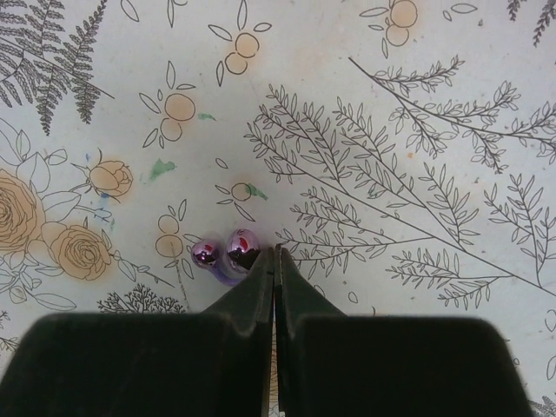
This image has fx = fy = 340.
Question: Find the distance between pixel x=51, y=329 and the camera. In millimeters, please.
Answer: 34 mm.

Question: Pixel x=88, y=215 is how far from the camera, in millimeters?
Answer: 153 mm.

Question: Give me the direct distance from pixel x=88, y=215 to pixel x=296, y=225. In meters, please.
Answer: 0.094 m.

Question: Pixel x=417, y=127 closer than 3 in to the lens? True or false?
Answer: False.

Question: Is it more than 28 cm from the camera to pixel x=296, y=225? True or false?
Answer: False.

